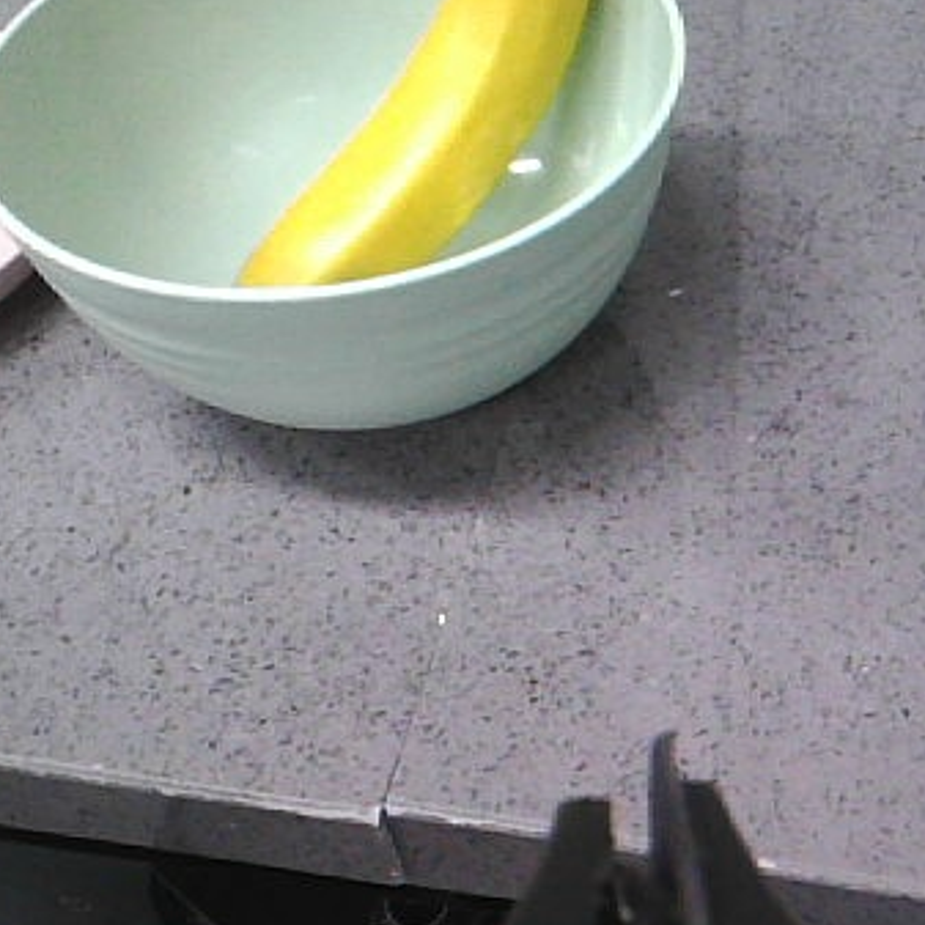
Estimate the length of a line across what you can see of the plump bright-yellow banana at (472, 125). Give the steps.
Actual size ≈ 4.3 cm
Opposite edges: (395, 78), (519, 154)
Size in pixels = sqrt((519 - 395)^2 + (154 - 78)^2) = 145 px
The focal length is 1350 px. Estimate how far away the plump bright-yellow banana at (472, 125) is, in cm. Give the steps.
Distance from the camera = focal length * actual size / size in pixels = 1350 * 4.3 / 145 = 40.0 cm
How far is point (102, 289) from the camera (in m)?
0.327
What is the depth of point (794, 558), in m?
0.381
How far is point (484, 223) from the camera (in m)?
0.456
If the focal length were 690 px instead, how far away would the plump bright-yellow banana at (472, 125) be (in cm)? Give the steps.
Distance from the camera = focal length * actual size / size in pixels = 690 * 4.3 / 145 = 20.5 cm
